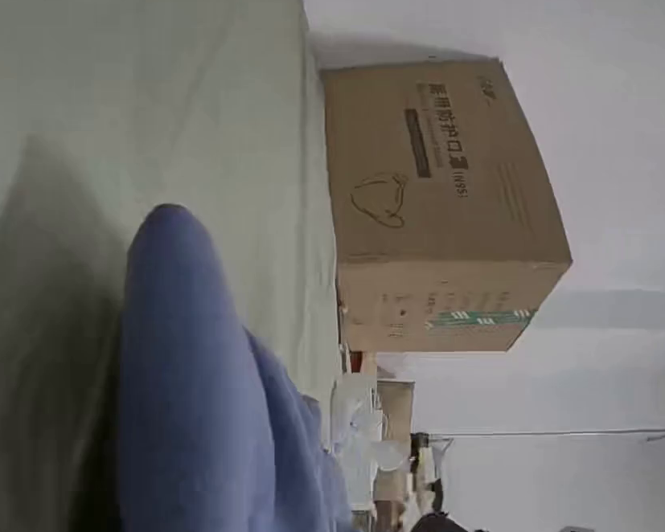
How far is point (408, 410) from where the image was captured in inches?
70.37

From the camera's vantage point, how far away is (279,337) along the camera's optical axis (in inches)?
12.13

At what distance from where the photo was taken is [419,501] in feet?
7.474

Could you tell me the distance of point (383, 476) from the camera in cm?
172.6

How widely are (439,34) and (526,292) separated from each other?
65.2 cm

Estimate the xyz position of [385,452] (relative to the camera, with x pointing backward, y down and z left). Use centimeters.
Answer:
(-92.9, 38.8, -12.7)

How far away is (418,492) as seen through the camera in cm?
231.1

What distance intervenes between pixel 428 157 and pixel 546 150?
677 millimetres

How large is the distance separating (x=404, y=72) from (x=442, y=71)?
0.099 meters

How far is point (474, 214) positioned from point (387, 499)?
1.298 metres

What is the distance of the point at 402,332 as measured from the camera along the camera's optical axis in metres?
1.191

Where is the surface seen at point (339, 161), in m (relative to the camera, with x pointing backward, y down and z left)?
(-1.030, -0.234, -0.023)

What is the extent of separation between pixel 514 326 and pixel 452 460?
6.164 ft

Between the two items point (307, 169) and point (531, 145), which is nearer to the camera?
point (307, 169)

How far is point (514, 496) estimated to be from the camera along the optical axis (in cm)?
255.1

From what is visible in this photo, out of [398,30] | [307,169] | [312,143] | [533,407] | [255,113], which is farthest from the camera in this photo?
[533,407]

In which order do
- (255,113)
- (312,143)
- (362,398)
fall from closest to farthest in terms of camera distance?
(255,113)
(312,143)
(362,398)

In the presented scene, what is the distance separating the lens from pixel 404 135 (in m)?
1.054

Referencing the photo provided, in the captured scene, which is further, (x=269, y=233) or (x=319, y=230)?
(x=319, y=230)

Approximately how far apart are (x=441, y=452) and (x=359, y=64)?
2.333 meters

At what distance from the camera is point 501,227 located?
3.024ft

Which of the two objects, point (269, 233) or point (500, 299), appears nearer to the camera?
point (269, 233)

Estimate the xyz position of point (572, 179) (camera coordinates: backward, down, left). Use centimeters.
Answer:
(-155.6, -34.9, -87.0)
